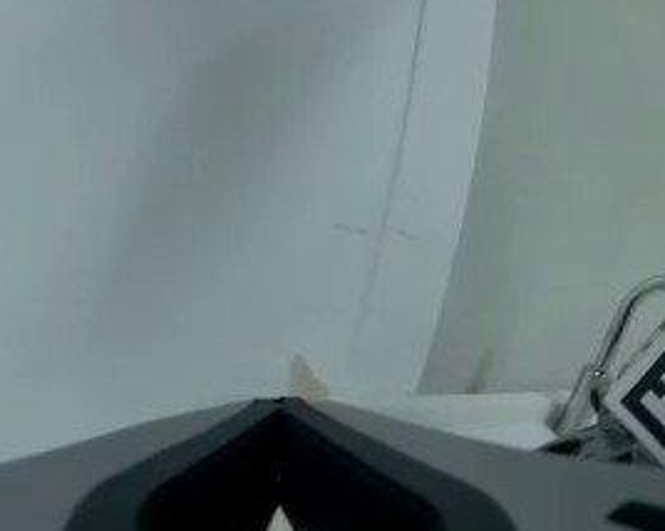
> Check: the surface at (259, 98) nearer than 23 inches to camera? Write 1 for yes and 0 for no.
1
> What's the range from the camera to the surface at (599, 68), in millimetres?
About 614 millimetres.
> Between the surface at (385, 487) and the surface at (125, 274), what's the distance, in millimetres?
About 369 millimetres.
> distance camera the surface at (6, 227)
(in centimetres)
About 31.4 centimetres.
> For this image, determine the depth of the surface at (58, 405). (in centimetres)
About 37.0 centimetres.
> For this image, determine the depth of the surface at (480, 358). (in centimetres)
About 66.9 centimetres.
